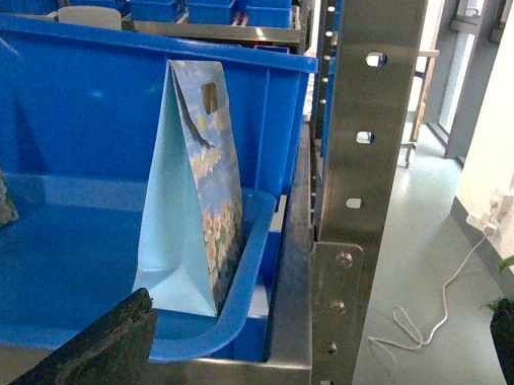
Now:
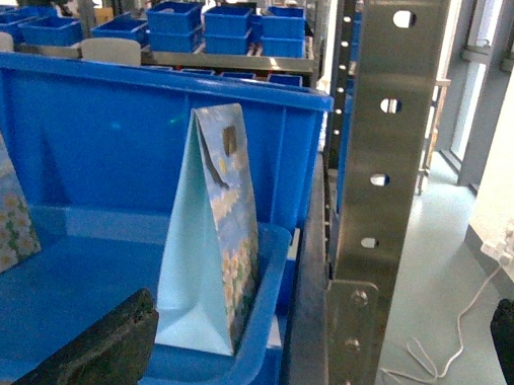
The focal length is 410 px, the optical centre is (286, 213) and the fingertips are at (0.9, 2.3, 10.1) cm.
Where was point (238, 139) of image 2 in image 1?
[219, 98]
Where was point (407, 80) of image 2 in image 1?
[392, 32]
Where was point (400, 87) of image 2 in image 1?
[386, 40]
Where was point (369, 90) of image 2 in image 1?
[353, 43]
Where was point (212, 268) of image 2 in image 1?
[193, 229]
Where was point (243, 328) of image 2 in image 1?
[227, 290]
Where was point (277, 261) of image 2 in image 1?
[261, 226]
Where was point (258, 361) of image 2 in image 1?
[241, 320]
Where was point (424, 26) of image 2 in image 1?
out of view
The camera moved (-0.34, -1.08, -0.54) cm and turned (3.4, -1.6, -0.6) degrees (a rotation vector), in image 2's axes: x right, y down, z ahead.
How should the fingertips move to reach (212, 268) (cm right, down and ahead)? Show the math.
Match in image 1: (193, 229)
Lens distortion: small
Without the rotation = (193, 229) rotated by (-3.4, 1.6, 0.6) degrees = (204, 252)
Shift in y = 252 - 268 = -16 px
Pixels from centre = 252 - 213 = 39 px
Depth = (focal length * move down - pixels from centre * move ahead) / shift = (410 * (-1.08) - 39 * (-0.54)) / (-16) = (-442.8 - (-21.06)) / (-16) = -421.74 / (-16) = 26.4 cm
Right of the camera = (x - centre x) * depth / focal length = (212 - 286) * 26.4 / 410 = -4.8 cm
Down from the camera = (y - centre y) * depth / focal length = (268 - 213) * 26.4 / 410 = 3.5 cm
From the fingertips = (right, down, depth) - fingertips = (-4.8, 3.5, 26.4) - (0.9, 2.3, 10.1) = (-5.7, 1.2, 16.3) cm
Between the fingers? no
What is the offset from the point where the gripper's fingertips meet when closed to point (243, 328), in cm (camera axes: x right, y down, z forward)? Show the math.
Match in image 1: (227, 290)
Lens distortion: small
Without the rotation = (227, 290) rotated by (-3.4, 1.6, 0.6) degrees = (237, 315)
Shift in y = 315 - 328 = -13 px
Pixels from centre = 315 - 213 = 102 px
Depth = (focal length * move down - pixels from centre * move ahead) / shift = (410 * (-1.08) - 102 * (-0.54)) / (-13) = (-442.8 - (-55.08)) / (-13) = -387.72 / (-13) = 29.8 cm
Right of the camera = (x - centre x) * depth / focal length = (243 - 286) * 29.8 / 410 = -3.1 cm
Down from the camera = (y - centre y) * depth / focal length = (328 - 213) * 29.8 / 410 = 8.4 cm
From the fingertips = (right, down, depth) - fingertips = (-3.1, 8.4, 29.8) - (0.9, 2.3, 10.1) = (-4.0, 6.1, 19.7) cm
Between the fingers? no
